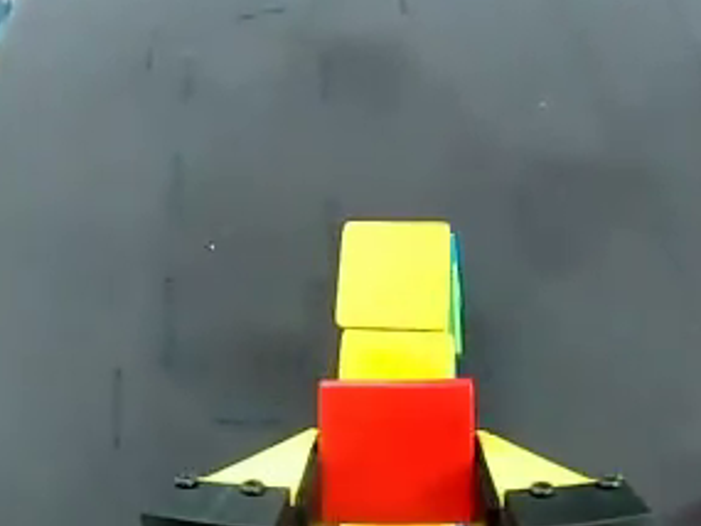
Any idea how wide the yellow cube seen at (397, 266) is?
1.2 inches
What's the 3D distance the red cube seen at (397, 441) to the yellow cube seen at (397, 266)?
2.2 inches
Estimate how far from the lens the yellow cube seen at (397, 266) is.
5.7 inches
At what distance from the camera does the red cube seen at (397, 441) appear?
4.0 inches
